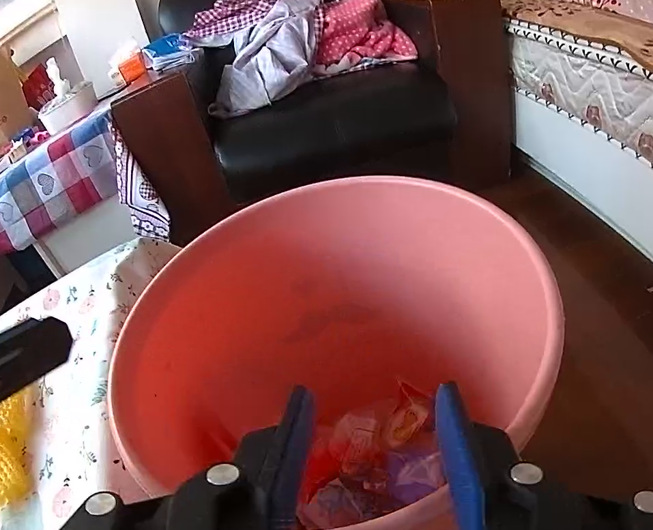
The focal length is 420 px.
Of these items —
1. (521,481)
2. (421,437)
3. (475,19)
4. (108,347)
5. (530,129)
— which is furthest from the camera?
(530,129)

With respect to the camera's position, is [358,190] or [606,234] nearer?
[358,190]

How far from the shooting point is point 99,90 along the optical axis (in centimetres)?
124.6

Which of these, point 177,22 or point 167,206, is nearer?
point 167,206

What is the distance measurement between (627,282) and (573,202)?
31.2 cm

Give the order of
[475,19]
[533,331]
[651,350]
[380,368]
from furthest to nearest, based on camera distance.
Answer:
[475,19] → [651,350] → [380,368] → [533,331]

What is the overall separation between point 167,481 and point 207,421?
0.103 meters

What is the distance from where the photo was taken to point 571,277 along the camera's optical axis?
80.3cm

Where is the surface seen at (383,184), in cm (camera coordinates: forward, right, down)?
(26.0, 3.5, -5.1)

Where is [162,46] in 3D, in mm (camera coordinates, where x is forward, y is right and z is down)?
(1066, -505, -652)

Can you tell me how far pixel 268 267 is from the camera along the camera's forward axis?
0.297 metres

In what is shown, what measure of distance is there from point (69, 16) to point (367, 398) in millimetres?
1578

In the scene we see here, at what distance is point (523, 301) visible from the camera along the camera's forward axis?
18.5 centimetres

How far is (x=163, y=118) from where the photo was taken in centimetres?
82.4

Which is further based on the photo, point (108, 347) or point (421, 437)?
point (421, 437)

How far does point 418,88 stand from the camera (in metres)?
0.913

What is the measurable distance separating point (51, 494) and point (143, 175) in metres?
0.802

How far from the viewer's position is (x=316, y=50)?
0.959 metres

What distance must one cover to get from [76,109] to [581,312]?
134.9cm

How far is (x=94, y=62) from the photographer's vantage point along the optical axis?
1.201m

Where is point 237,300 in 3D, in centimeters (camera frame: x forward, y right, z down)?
(29.1, -6.3, 2.4)

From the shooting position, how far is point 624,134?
621 millimetres

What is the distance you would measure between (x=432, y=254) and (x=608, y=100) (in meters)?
0.668
